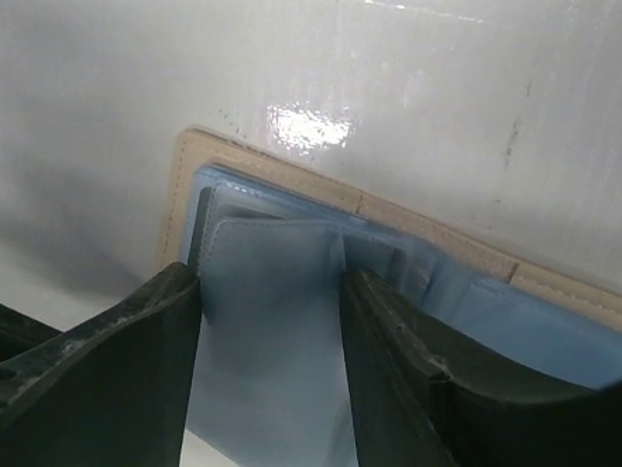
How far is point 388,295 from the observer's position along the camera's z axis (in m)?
0.117

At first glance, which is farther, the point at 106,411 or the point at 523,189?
the point at 523,189

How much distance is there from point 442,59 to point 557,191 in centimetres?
4.2

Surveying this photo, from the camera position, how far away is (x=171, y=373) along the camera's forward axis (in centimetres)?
11.0

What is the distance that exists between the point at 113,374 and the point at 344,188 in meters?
0.092

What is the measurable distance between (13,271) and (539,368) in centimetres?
19.5

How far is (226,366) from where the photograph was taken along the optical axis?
0.175 metres

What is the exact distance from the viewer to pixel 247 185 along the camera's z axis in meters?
0.155

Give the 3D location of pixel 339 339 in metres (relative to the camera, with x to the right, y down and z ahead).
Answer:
(0.008, 0.031, 0.165)

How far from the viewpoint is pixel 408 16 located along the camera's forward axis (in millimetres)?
132

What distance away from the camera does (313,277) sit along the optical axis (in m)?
0.157

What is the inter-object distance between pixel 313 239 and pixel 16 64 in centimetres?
12.0

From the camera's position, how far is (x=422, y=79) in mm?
136

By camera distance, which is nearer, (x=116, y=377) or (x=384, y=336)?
(x=116, y=377)

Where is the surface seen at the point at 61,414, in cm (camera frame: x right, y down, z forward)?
(-2.6, 1.9, 5.6)

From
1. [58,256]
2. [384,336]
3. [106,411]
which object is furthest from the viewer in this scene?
[58,256]

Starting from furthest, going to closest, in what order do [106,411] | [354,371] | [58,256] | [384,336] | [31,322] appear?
1. [58,256]
2. [31,322]
3. [354,371]
4. [384,336]
5. [106,411]

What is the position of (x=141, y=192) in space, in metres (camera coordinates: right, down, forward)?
(-0.056, -0.014, 0.180)

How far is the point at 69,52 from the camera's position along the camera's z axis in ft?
0.557

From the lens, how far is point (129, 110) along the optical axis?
0.557 ft

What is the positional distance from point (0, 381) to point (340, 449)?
136mm

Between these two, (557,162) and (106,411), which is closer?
(106,411)
